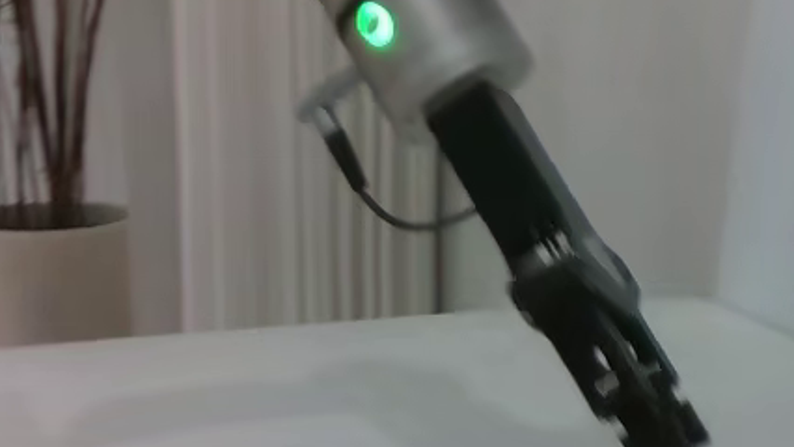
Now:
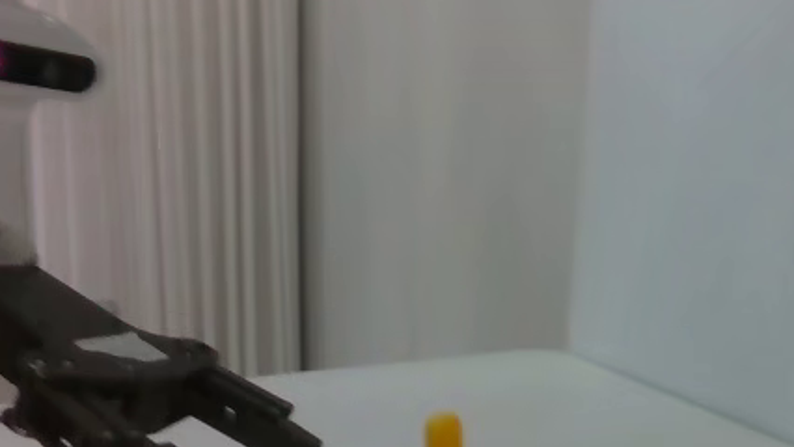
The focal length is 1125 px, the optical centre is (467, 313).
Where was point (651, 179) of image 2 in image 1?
out of view
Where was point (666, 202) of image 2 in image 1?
out of view
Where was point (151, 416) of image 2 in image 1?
moved
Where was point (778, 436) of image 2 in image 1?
out of view
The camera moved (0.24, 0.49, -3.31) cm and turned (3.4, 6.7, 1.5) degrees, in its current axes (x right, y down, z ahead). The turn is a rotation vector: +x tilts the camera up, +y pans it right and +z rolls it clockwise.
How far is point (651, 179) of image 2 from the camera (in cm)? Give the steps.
Match in image 1: out of view, so can't triangulate
Depth: about 77.6 cm
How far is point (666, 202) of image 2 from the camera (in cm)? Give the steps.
Match in image 1: out of view, so can't triangulate
Depth: about 76.2 cm
